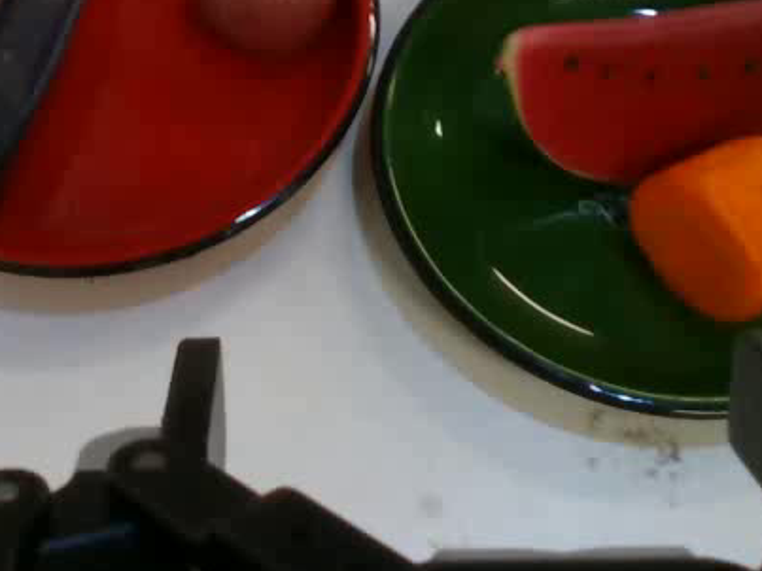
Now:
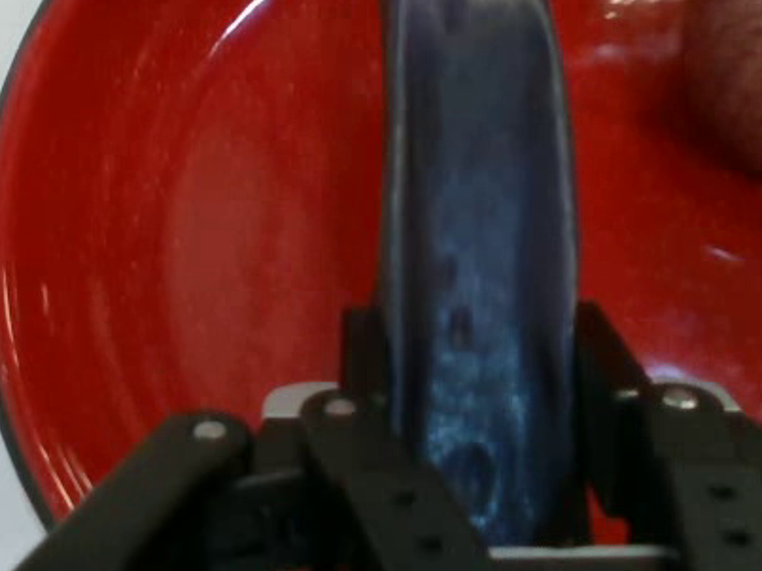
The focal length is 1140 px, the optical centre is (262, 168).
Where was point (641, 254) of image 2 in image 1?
[161, 70]
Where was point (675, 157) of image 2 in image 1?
[191, 29]
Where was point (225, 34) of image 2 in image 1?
out of view
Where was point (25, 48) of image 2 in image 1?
out of view
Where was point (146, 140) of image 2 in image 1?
out of view
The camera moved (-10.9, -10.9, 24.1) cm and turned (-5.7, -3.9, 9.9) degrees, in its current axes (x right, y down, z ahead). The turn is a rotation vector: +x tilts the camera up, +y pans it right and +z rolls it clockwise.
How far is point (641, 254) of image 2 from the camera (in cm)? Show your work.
In image 1: (161, 70)
Lens distortion: small
Without the rotation = (161, 70) rotated by (5.7, 3.9, -9.9) degrees = (212, -32)
Disparity in x = 212 - 641 = -429 px
Pixels from centre = 212 - 262 = -50 px
Depth = (focal length · move right - pixels from centre · move ahead) / disparity = (1140 · (-10.9) - (-50) · 24.1) / (-429) = (-12426 - (-1205)) / (-429) = -11221 / (-429) = 26.2 cm
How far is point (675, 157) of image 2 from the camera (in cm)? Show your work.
In image 1: (191, 29)
Lens distortion: small
Without the rotation = (191, 29) rotated by (5.7, 3.9, -9.9) degrees = (235, -79)
Disparity in x = 235 - 675 = -440 px
Pixels from centre = 235 - 262 = -27 px
Depth = (focal length · move right - pixels from centre · move ahead) / disparity = (1140 · (-10.9) - (-27) · 24.1) / (-440) = (-12426 - (-650.7)) / (-440) = -11775.3 / (-440) = 26.8 cm
